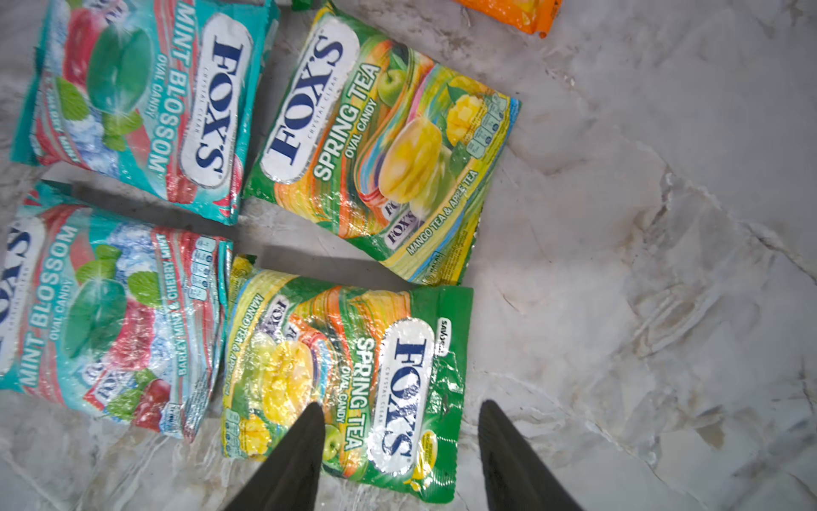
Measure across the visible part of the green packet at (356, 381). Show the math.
Physical span ≈ 15.5 cm
Endpoints: (226, 363), (463, 397)
Apparent span = √((463 - 226)² + (397 - 363)²) = 239 px
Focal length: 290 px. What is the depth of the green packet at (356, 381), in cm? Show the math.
Depth = focal length × physical span / apparent span = 290 × 15.5 / 239 = 18.8 cm
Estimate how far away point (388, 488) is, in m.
0.19
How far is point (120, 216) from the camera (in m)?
0.19
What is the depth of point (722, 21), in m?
0.20
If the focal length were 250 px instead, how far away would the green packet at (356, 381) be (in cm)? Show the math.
Depth = focal length × physical span / apparent span = 250 × 15.5 / 239 = 16.2 cm
